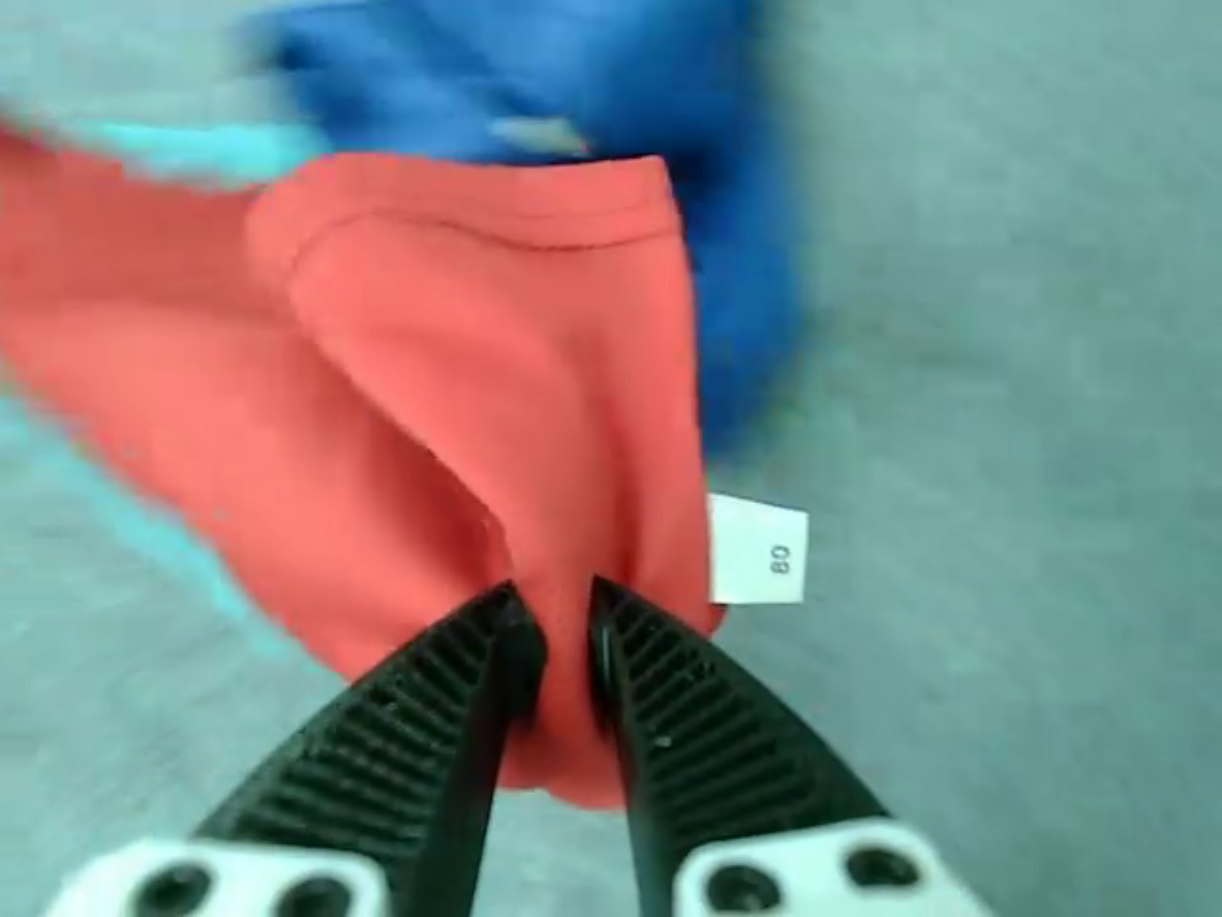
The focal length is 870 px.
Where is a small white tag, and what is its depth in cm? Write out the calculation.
Pixel: (757, 539)
Opposite edges: (758, 503), (758, 602)
Apparent size = 602 - 503 = 99 px
True size: about 3.1 cm
Depth = focal length * true size / apparent size = 870 * 3.1 / 99 = 27.2 cm
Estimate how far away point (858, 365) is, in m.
0.262
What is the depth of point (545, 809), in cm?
28.3
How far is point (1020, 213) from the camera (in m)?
0.256
